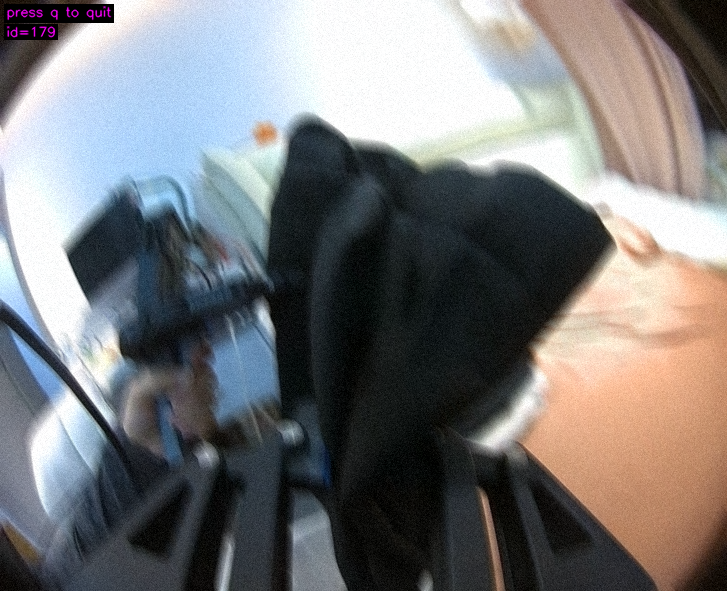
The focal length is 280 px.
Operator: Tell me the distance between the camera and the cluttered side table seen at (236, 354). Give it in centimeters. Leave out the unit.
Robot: 43.5
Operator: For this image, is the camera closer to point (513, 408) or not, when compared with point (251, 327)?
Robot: Yes
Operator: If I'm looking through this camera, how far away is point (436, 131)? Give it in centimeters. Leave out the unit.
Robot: 70.5
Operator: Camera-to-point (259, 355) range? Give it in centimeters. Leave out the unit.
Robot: 45.3
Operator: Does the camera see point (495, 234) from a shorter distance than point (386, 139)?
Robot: Yes
